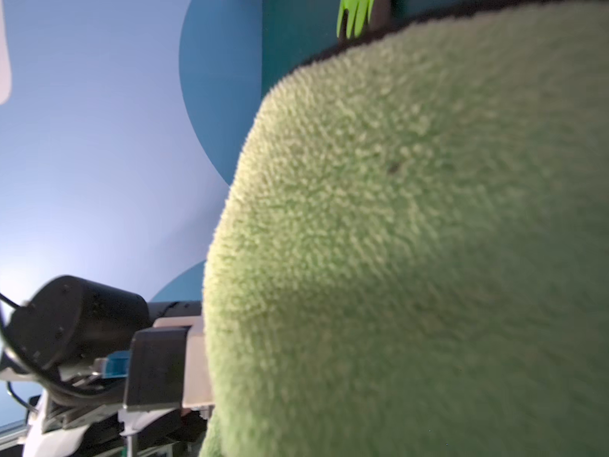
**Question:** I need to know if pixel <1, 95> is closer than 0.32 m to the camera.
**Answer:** No

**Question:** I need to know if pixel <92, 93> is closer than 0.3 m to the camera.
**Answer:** No

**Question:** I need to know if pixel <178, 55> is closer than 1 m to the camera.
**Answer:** Yes

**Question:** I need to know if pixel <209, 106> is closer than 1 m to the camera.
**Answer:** Yes

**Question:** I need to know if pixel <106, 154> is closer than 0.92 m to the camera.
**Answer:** Yes

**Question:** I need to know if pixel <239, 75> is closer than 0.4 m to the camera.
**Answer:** No

